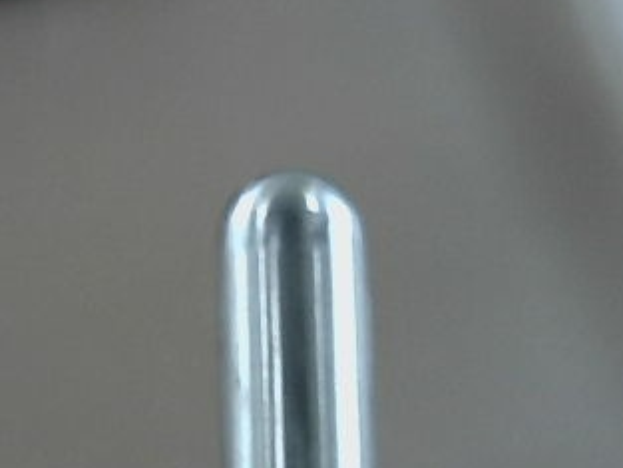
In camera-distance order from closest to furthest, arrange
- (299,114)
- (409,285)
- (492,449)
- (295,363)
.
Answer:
(295,363) < (492,449) < (409,285) < (299,114)

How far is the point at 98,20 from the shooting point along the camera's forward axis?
0.43 meters

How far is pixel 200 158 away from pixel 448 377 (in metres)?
0.14

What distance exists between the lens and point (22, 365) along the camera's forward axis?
1.154 feet

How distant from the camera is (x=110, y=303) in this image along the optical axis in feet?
1.20

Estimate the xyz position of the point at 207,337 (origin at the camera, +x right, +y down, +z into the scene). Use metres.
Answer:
(-0.041, 0.041, 0.363)

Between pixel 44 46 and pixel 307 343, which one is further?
pixel 44 46

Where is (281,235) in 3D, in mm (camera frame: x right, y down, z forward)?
(-4, 0, 115)

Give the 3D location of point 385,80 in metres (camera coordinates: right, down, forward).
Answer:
(0.033, -0.069, 0.424)

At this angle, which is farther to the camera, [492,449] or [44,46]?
[44,46]

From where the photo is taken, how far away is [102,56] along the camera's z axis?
0.42m

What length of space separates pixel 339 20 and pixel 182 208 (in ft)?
0.40

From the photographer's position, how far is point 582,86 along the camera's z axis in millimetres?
429

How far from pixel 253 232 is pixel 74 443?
251 millimetres

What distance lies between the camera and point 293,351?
0.11 meters

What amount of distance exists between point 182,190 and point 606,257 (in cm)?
17.8

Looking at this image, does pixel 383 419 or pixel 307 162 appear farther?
pixel 307 162

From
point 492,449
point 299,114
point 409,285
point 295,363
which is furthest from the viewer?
point 299,114

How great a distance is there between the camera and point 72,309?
0.36 meters

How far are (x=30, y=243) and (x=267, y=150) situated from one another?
0.11 m

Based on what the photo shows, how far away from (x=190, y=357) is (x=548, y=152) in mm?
180

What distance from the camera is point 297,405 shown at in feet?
0.36

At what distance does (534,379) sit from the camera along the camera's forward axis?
0.36 meters
